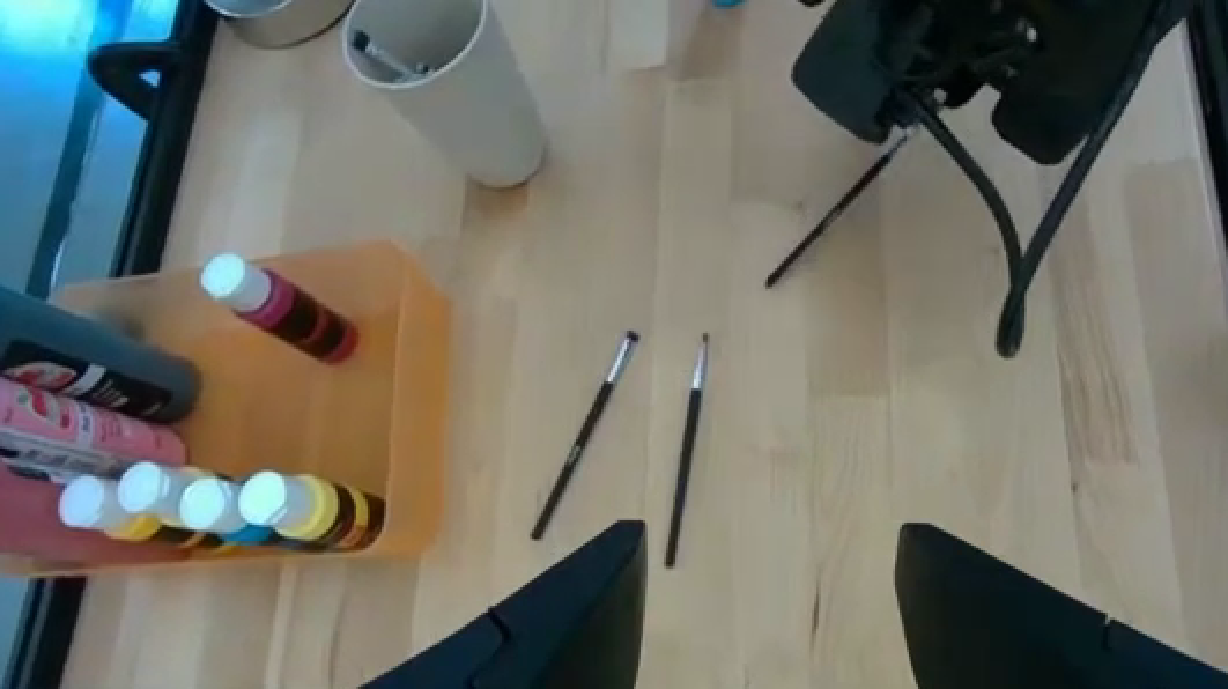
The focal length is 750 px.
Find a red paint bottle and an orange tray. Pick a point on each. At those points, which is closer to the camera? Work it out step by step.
Red paint bottle: pixel (255, 290), depth ≈ 41.9 cm
Orange tray: pixel (294, 415), depth ≈ 49.7 cm
Depths: 41.9 < 49.7
Closer to the camera: red paint bottle
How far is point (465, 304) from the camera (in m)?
0.50
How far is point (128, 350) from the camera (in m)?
0.46
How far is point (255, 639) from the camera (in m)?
0.46
